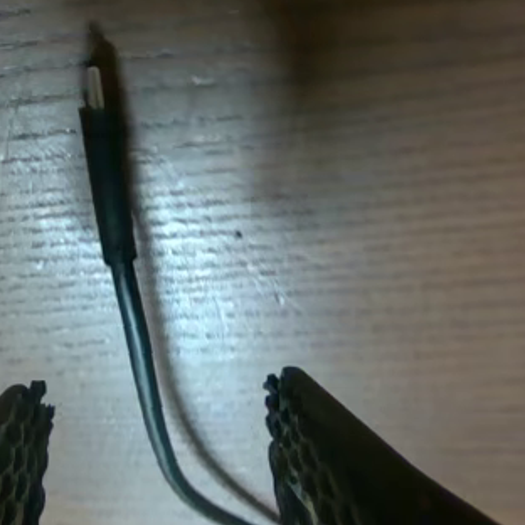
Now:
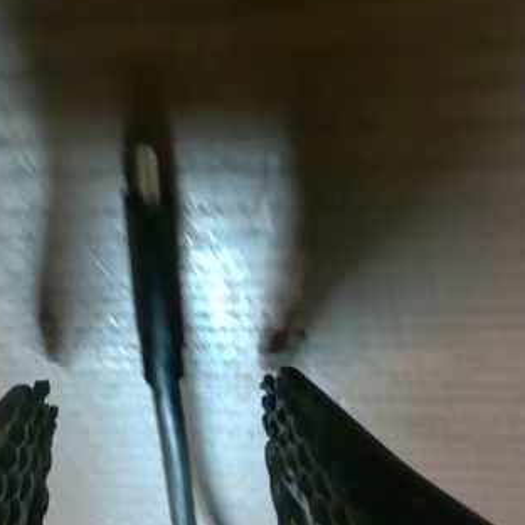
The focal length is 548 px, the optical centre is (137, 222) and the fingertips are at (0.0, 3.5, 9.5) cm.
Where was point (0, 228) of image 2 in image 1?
out of view
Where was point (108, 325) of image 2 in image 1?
[80, 237]
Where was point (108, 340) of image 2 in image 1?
[81, 252]
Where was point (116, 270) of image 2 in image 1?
[84, 184]
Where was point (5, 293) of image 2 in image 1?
out of view
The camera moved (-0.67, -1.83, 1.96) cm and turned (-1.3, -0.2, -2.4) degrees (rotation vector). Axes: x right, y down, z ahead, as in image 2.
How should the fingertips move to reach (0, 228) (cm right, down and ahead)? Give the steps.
Same point in image 1: out of view, so can't triangulate
Estimated depth: about 8.7 cm
Right of the camera = (x - centre x) * depth / focal length = (0 - 137) * 8.7 / 548 = -2.2 cm
Down from the camera = (y - centre y) * depth / focal length = (228 - 222) * 8.7 / 548 = 0.1 cm
From the fingertips = (right, down, depth) - fingertips = (-2.2, 0.1, 8.7) - (0.0, 3.5, 9.5) = (-2.2, -3.4, -0.8) cm
Would the fingertips close on that exact spot? no
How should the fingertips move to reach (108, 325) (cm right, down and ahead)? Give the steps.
Same point in image 1: (80, 237)
Lens distortion: small
Corrected for the turn = (80, 237) rotated by (1.3, 0.2, 2.4) degrees = (82, 222)
Shift in y = 222 - 325 = -103 px
Pixels from centre = 222 - 222 = 0 px
Depth = (focal length * move down - pixels from centre * move ahead) / shift = (548 * (-1.83) - 0 * 1.96) / (-103) = (-1002.84 - 0) / (-103) = -1002.84 / (-103) = 9.7 cm
Right of the camera = (x - centre x) * depth / focal length = (108 - 137) * 9.7 / 548 = -0.5 cm
Down from the camera = (y - centre y) * depth / focal length = (325 - 222) * 9.7 / 548 = 1.8 cm
From the fingertips = (right, down, depth) - fingertips = (-0.5, 1.8, 9.7) - (0.0, 3.5, 9.5) = (-0.5, -1.7, 0.2) cm
Would the fingertips close on that exact spot? maybe
